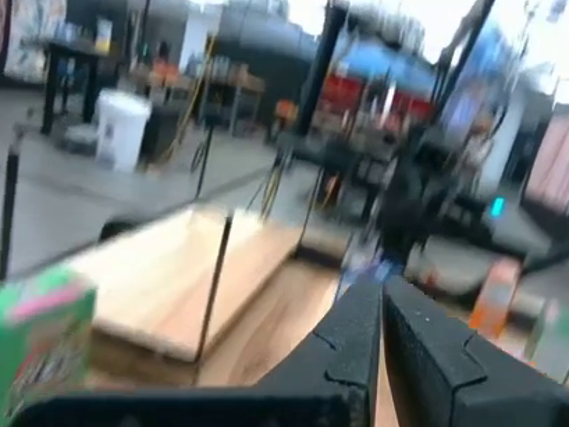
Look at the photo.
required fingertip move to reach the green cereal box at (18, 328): 19.7 cm left, 9.6 cm down, 12.5 cm forward
